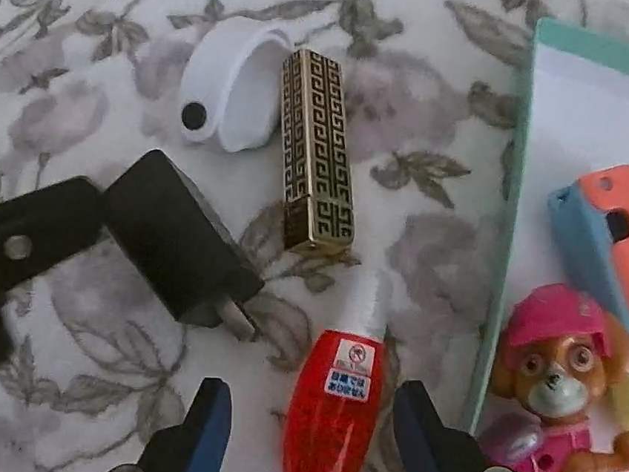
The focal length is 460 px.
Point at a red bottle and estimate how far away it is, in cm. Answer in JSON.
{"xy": [335, 415], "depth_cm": 13.3}
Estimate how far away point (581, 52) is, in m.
0.149
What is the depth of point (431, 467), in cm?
8.8
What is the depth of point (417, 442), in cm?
10.0
